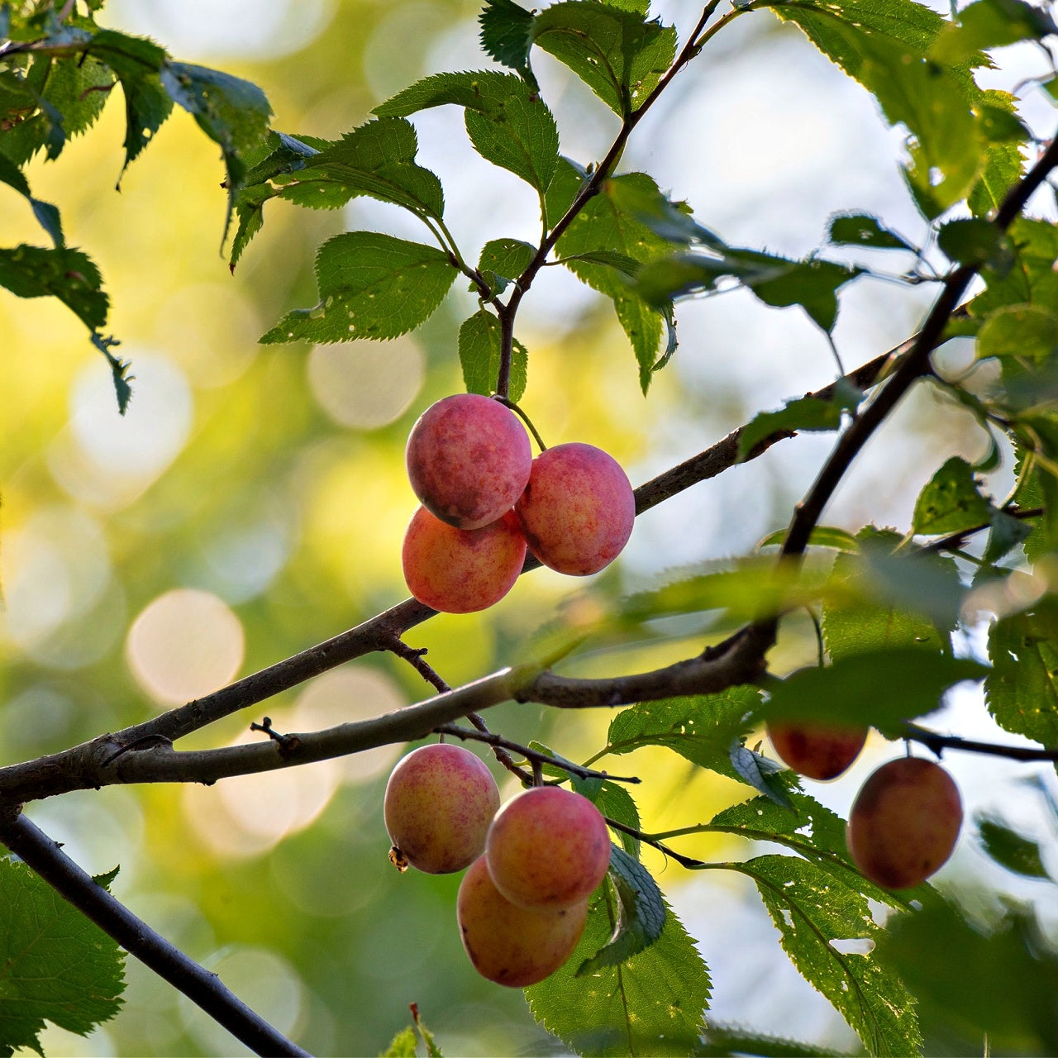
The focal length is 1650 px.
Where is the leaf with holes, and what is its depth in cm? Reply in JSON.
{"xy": [369, 289], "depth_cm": 41.8}
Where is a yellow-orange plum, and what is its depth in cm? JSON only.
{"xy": [468, 459], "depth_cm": 36.3}
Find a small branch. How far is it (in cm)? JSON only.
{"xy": [530, 754], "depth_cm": 34.7}
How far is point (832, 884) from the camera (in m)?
0.396
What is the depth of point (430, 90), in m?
0.387
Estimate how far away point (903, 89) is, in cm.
28.7
